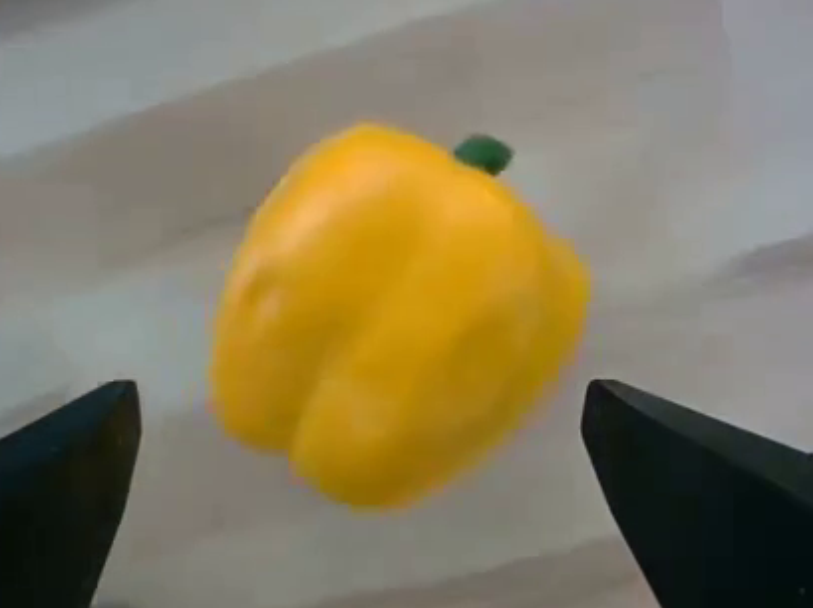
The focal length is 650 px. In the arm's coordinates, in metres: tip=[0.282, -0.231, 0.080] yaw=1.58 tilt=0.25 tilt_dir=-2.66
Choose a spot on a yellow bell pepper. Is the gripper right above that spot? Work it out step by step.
Yellow bell pepper: at (392, 310)
Spot straight below the gripper: (379, 408)
Gap right in the picture ≈ 0.002 m
Gap up in the picture ≈ 0.018 m
Picture right, in the arm's axes = (cos(yaw), sin(yaw)) = (cos(1.58), sin(1.58)) = (-0.009, 1.000)
Picture up, in the arm's axes = (-sin(yaw), cos(yaw)) = (-1.000, -0.009)
Move = gap right * picture right + gap up * picture up = 0.002 * (-0.009, 1.000) + 0.018 * (-1.000, -0.009) = (-0.018, 0.002) m
New position = tip + move = (0.282, -0.231) + (-0.018, 0.002) = (0.264, -0.229) m
Distance to move = sqrt((-0.018)^2 + 0.002^2) = 0.018 m
Lined up (within 0.02 m)? 0.018 < 0.02, so yes
